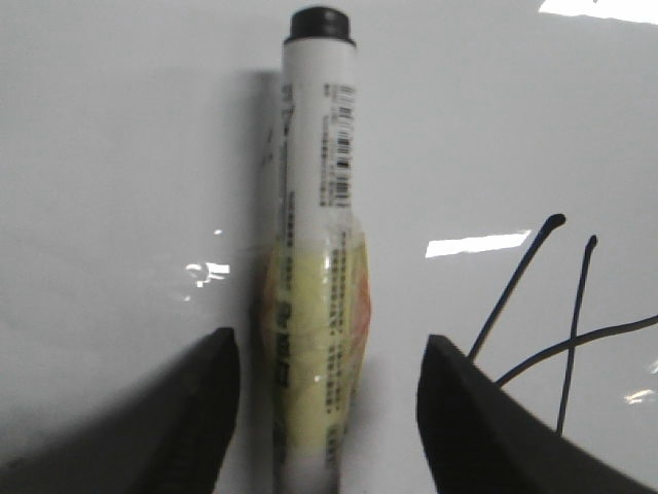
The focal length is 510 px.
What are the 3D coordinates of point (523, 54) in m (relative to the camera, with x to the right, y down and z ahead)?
(0.061, -0.054, 0.160)

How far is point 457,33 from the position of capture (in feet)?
0.490

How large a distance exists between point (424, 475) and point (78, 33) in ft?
0.502

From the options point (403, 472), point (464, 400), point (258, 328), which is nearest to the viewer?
point (464, 400)

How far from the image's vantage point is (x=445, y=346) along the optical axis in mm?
108

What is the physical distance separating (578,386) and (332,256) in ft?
0.406

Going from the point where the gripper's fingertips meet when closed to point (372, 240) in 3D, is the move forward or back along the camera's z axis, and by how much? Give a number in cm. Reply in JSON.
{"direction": "forward", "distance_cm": 2.8}

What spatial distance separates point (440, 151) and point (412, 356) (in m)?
0.062

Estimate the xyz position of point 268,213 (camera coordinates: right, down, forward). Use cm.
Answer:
(-1.6, -0.3, 13.1)

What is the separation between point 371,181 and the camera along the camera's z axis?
0.469 ft

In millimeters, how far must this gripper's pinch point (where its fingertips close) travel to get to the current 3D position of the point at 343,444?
43

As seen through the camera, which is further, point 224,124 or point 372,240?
point 372,240

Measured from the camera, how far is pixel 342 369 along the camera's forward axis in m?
0.117

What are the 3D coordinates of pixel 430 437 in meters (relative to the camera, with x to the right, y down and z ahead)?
(0.022, 0.045, 0.109)

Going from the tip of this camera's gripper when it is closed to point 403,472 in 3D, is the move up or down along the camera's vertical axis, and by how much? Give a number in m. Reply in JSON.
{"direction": "down", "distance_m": 0.042}

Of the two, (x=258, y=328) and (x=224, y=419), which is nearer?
(x=224, y=419)

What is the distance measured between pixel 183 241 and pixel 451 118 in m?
0.085

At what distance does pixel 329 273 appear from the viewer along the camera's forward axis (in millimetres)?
112

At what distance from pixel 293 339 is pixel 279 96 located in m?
0.061

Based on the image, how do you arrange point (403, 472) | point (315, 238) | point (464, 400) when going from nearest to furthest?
1. point (464, 400)
2. point (315, 238)
3. point (403, 472)

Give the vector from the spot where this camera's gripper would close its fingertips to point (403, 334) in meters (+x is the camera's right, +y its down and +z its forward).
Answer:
(0.022, -0.001, 0.035)

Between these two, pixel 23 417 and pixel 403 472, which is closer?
pixel 23 417

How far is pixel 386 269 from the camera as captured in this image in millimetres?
147

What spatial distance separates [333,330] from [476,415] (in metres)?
0.040

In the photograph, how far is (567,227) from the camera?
174 millimetres

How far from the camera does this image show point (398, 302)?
0.150m

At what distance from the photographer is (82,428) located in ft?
0.388
